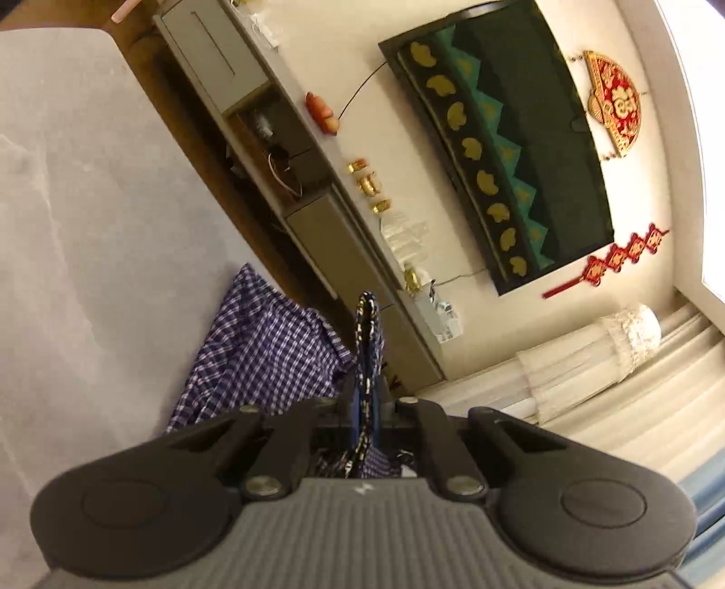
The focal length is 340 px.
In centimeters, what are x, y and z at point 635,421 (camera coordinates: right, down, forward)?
(146.0, 65.0, 131.2)

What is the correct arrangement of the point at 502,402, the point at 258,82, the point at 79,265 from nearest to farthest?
1. the point at 79,265
2. the point at 258,82
3. the point at 502,402

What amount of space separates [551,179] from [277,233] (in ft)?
4.219

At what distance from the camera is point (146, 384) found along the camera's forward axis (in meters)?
0.195

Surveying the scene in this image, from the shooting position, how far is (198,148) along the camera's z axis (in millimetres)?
1113

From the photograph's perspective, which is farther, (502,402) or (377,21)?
(502,402)

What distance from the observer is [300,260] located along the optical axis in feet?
5.112

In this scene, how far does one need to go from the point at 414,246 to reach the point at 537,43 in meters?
1.145

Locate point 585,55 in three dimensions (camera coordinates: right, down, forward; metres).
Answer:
(1.034, -1.163, 1.004)

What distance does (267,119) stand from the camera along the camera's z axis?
3.887ft

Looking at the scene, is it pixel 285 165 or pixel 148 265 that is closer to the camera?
pixel 148 265

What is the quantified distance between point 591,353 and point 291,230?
5.298 feet

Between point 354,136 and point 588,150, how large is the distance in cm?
111.4

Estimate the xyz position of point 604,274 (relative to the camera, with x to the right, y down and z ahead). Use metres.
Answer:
(1.386, -0.161, 1.611)

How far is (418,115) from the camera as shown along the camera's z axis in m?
1.294

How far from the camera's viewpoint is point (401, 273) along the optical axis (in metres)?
1.512

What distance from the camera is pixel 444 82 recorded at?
114.7 cm

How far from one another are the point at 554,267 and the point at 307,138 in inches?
52.68

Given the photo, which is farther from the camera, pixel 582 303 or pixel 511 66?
pixel 582 303

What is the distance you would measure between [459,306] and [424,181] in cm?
71.0

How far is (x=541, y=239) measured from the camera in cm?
147.7

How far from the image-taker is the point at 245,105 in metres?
1.044

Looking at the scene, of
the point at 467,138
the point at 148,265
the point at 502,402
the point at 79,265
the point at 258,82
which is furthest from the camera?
the point at 502,402
